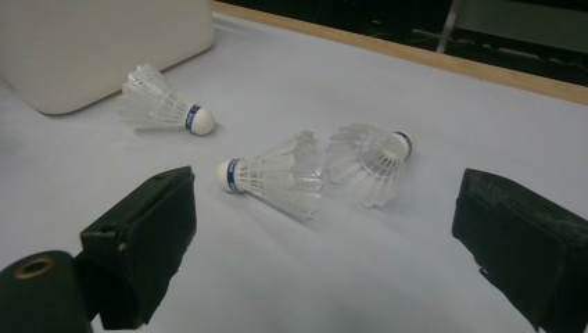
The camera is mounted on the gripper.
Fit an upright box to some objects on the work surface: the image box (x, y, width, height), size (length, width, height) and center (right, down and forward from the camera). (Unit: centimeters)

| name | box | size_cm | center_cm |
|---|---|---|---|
| white shuttlecock | [326, 123, 87, 85] | [7.2, 5.1, 4.0] | [6.8, -0.1, 24.1] |

